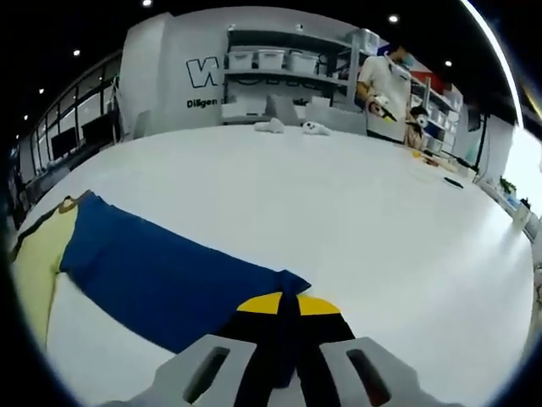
Depth reading at the spot at (324,224)? Measure in centimeters. No need to be exact.

21cm.

Where along the depth axis is the spot at (380,303), counting from the camera? Measure in centimeters. No need to be exact.

12cm.

please estimate depth for the spot at (253,90)
Measure in centimeters. No need to be exact.

202cm.

How much farther off is the spot at (314,205) than the spot at (221,285)? Measure in centimeters. No need to be exact.

11cm.

Depth of the spot at (144,104) from the viewer? Measure in centimeters. No need to be exact.

152cm.

